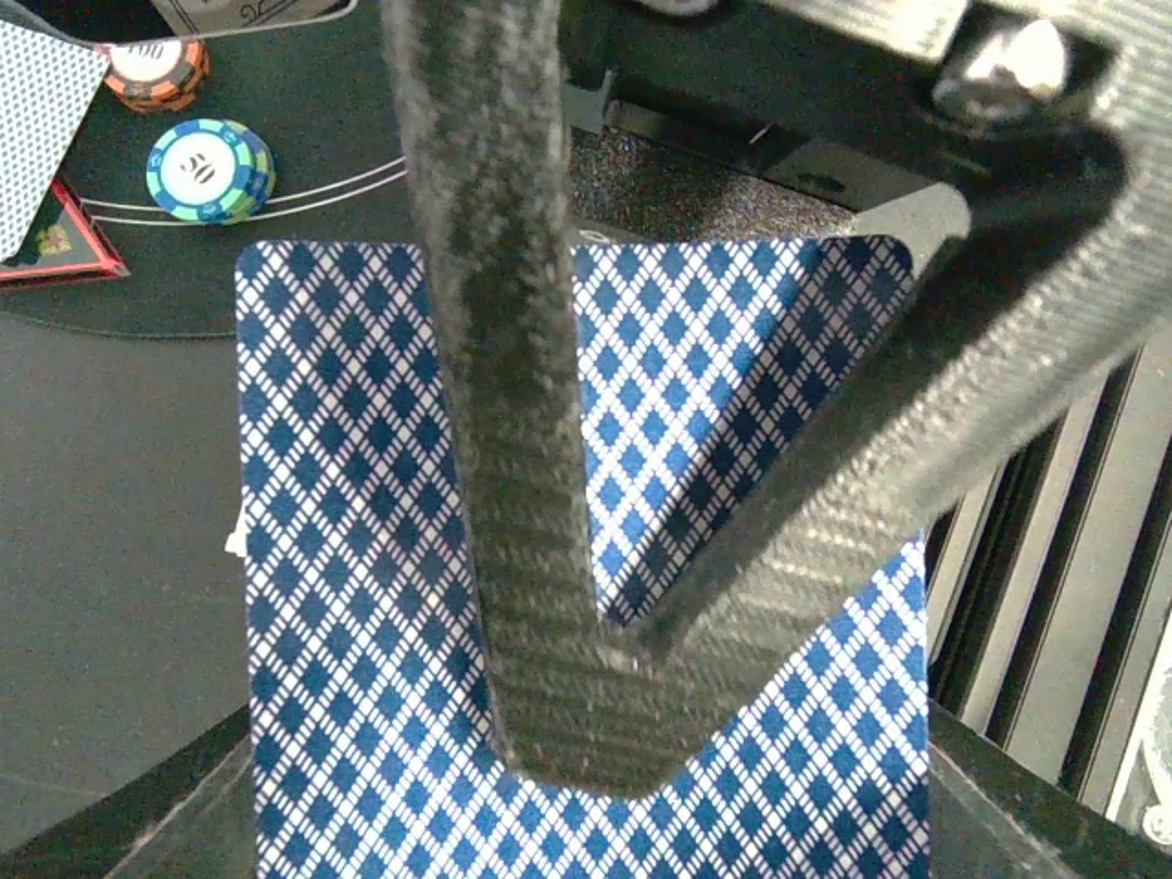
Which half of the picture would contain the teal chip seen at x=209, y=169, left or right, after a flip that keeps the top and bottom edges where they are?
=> right
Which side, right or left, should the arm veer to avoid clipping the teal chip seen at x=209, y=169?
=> right
